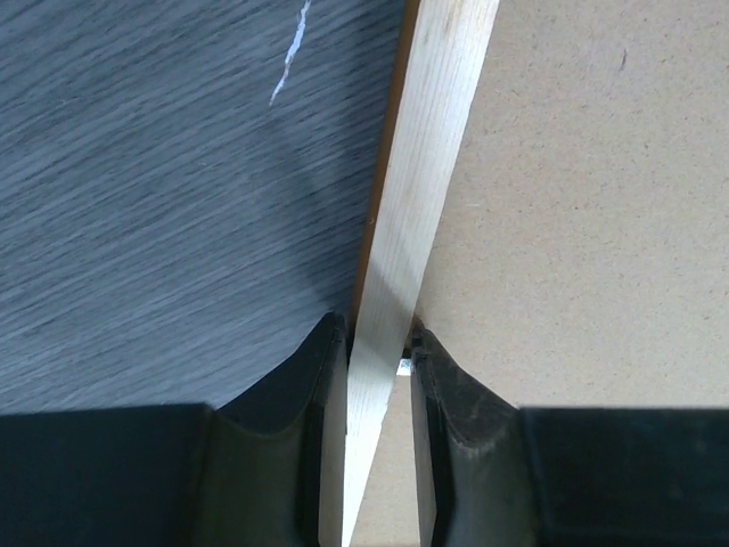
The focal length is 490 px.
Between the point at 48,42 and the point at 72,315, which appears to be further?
the point at 72,315

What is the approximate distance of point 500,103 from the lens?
11.5 cm

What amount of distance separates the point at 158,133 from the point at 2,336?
8.8cm

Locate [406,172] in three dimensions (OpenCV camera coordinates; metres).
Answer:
(0.010, -0.025, 0.121)

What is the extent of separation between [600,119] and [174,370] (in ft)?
0.487

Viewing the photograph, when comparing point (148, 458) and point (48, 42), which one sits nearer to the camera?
point (148, 458)

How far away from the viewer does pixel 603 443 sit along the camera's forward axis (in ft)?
0.107

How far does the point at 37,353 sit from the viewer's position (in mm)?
160

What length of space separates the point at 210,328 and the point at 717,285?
6.24 inches

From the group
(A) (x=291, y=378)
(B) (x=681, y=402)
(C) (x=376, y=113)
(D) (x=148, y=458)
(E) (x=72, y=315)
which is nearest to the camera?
(D) (x=148, y=458)

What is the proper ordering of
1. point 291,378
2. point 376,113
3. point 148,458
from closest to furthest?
point 148,458, point 291,378, point 376,113

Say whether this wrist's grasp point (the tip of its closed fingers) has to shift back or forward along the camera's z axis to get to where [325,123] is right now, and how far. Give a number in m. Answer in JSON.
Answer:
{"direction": "back", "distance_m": 0.029}

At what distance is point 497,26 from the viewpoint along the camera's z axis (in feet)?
0.345

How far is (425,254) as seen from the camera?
13.5cm

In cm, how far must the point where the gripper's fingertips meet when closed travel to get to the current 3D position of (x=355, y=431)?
4.0

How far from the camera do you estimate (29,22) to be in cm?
10.6

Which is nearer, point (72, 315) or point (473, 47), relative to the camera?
point (473, 47)

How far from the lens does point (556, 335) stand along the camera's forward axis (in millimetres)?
160

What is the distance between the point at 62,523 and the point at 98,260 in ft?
0.408

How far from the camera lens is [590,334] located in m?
0.158

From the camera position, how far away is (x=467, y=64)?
105 mm

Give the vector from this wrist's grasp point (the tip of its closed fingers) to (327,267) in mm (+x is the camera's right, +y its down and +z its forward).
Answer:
(-17, -20, -4)

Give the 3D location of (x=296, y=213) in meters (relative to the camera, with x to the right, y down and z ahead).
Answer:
(-0.018, -0.016, 0.135)

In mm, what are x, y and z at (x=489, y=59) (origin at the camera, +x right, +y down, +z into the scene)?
(28, -48, 109)

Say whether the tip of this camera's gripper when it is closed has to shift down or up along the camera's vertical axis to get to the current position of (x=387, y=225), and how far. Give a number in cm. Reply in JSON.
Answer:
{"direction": "up", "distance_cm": 3.1}

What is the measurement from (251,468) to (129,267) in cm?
11.4
